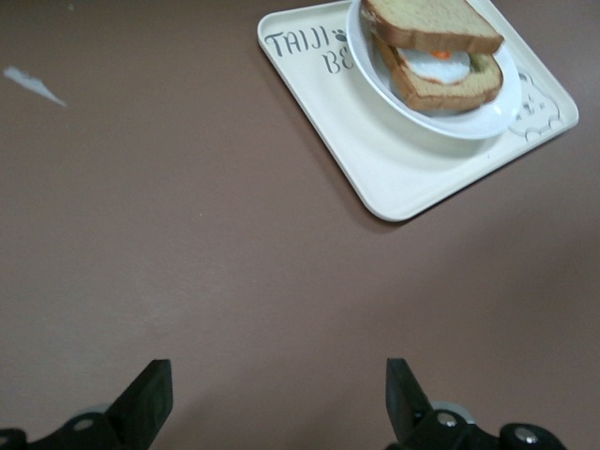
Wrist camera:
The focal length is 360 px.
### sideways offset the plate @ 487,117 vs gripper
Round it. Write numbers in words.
twenty-three centimetres to the right

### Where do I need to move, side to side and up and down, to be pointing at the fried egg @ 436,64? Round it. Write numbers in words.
sixteen centimetres to the right and twenty-two centimetres up

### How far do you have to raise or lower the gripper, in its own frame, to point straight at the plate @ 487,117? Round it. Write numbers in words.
seventeen centimetres up

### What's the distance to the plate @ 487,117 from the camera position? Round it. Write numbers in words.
forty-two centimetres

